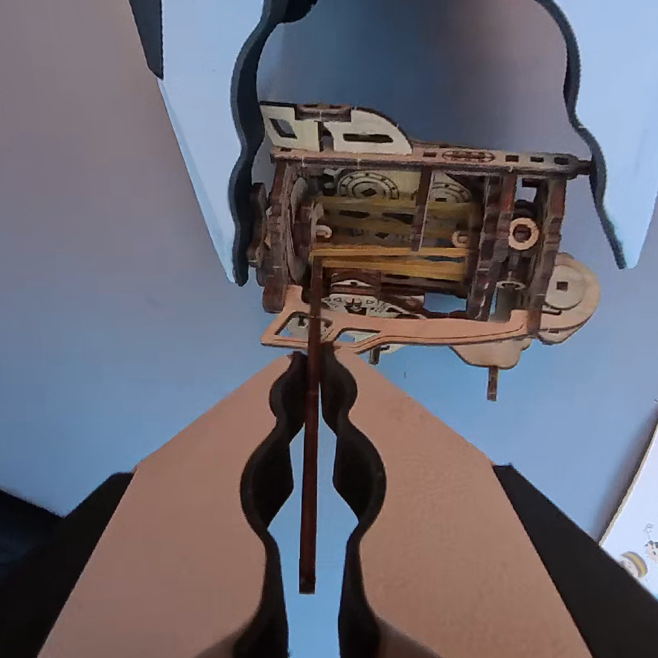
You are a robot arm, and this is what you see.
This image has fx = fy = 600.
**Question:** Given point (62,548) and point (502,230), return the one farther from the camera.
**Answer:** Of point (62,548) and point (502,230), the one sitting further away is point (502,230).

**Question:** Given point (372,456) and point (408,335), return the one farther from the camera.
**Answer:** Of point (372,456) and point (408,335), the one sitting further away is point (408,335).

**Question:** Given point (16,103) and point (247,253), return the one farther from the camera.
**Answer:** Of point (16,103) and point (247,253), the one sitting further away is point (16,103).

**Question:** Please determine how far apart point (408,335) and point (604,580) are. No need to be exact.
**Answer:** A string stretched from point (408,335) to point (604,580) would measure 10 centimetres.

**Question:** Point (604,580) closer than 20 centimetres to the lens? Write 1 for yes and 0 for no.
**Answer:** 1

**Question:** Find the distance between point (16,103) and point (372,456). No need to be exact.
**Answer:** The segment joining point (16,103) and point (372,456) has a length of 22 centimetres.

